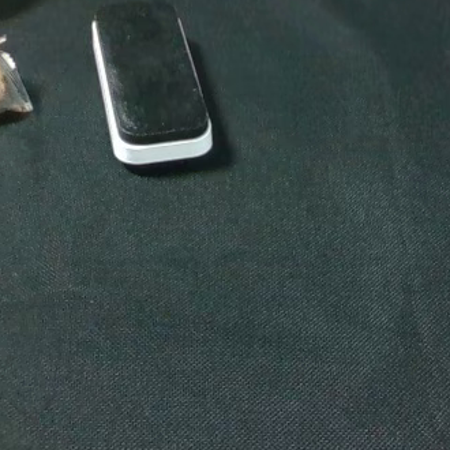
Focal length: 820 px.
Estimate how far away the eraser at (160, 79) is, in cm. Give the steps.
Physical span: about 6.0 cm
Edge pixels: (101, 91), (197, 73)
Span in pixels = sqrt((197 - 101)^2 + (91 - 73)^2) = 98 px
Distance = focal length * physical span / span in pixels = 820 * 6.0 / 98 = 50.2 cm
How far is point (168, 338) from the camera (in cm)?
41.9
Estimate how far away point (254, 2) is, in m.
0.604
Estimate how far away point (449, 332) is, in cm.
43.2
